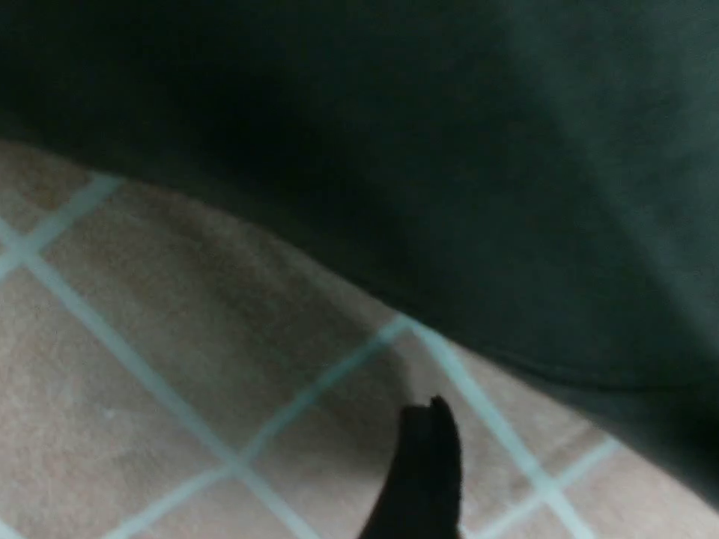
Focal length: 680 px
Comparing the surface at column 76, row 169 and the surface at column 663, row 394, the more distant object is the surface at column 663, row 394.
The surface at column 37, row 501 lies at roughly 12 cm from the camera.
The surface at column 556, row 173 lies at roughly 12 cm from the camera.
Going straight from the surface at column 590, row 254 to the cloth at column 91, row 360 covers 9 cm.
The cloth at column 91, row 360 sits 11 cm from the camera.
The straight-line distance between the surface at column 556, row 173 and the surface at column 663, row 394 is 5 cm.
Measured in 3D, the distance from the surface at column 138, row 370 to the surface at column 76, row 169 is 3 cm.
